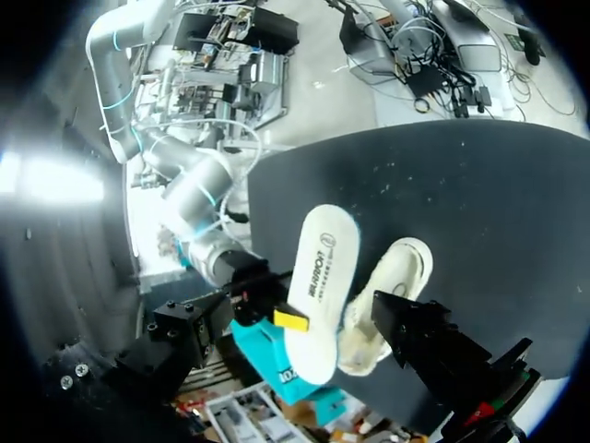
What distance separates point (463,257) from the camera? 20.2 centimetres.
How much is the distance from point (210,109) to point (182,89)? 79.9 centimetres.
Which is the closer of the two, point (182,89) or point (215,181)? Point (215,181).
Relative to the camera, is point (339,61) farther off than point (407,247)? Yes.
distance camera point (397,365) 29.1 centimetres.
